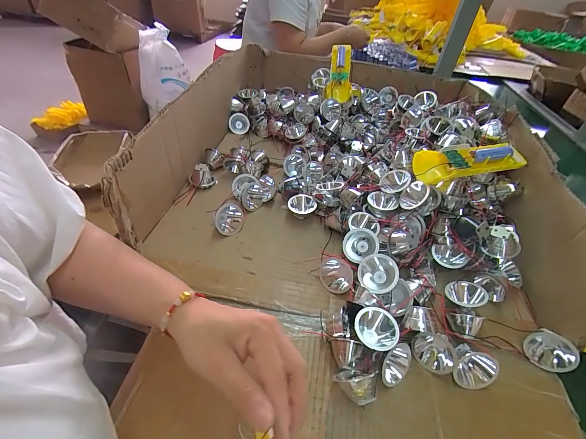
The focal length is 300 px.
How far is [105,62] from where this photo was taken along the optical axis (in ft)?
3.699

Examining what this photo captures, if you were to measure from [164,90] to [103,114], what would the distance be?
0.312m

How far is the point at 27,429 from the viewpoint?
165mm

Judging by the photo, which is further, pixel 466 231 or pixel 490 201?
pixel 490 201

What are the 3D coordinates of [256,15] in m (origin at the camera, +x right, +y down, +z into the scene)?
(-0.090, -0.504, 0.730)

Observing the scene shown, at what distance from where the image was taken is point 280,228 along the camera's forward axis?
1.443 ft

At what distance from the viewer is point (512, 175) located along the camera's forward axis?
1.335 feet

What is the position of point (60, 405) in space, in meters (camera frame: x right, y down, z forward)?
(-0.147, 0.118, 0.187)

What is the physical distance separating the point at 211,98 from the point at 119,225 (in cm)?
27.8

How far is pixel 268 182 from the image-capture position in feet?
1.510

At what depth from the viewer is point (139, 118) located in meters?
1.302

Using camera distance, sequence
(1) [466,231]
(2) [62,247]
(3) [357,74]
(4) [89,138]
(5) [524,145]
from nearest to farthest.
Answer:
(2) [62,247], (1) [466,231], (5) [524,145], (3) [357,74], (4) [89,138]

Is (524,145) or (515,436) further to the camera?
(524,145)

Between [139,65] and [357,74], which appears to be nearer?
[357,74]

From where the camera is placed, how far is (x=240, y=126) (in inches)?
24.02

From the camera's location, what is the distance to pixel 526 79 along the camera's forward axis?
890 millimetres

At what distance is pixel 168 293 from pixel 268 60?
0.519m

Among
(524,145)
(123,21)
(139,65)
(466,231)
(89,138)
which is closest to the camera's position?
(466,231)

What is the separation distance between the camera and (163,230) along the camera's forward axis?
0.389 meters

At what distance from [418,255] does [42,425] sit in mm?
382

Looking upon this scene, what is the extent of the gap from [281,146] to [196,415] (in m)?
0.465

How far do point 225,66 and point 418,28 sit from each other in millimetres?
811

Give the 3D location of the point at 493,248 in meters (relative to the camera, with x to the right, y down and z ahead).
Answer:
(0.243, 0.036, 0.358)
